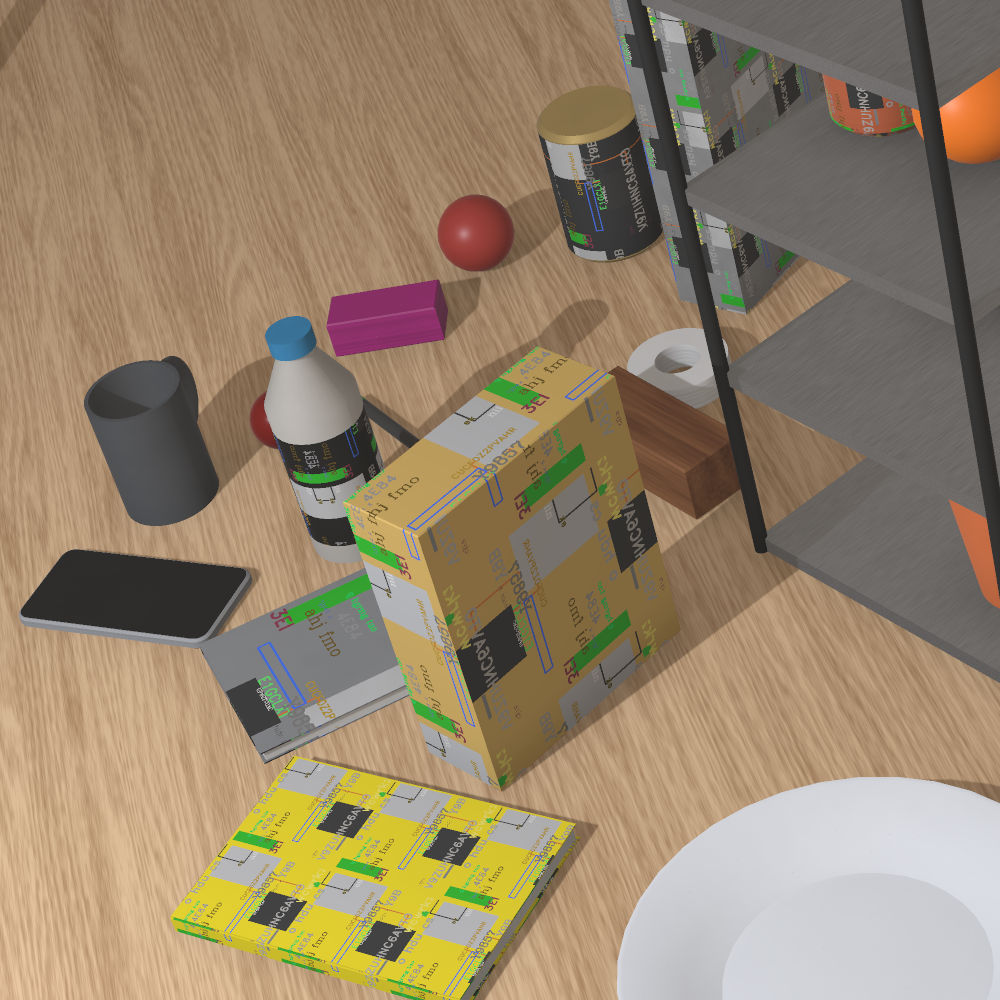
the ball at (475, 233) distance to camera	2.03 m
the book at (377, 881) distance to camera	1.58 m
the phone at (136, 598) distance to camera	1.84 m
